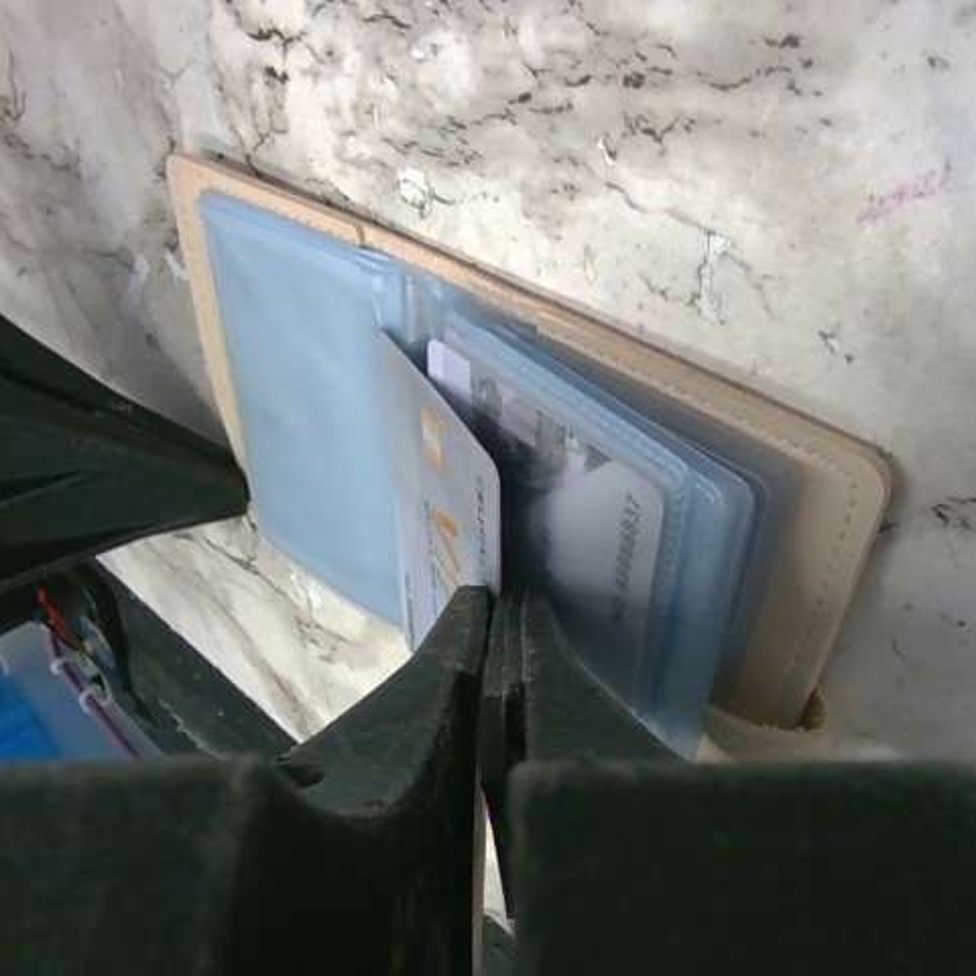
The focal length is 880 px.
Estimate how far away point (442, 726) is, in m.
0.085
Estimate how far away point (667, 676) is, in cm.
13.2
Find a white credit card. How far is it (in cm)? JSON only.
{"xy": [586, 509], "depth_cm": 13.3}
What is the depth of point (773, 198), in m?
0.106
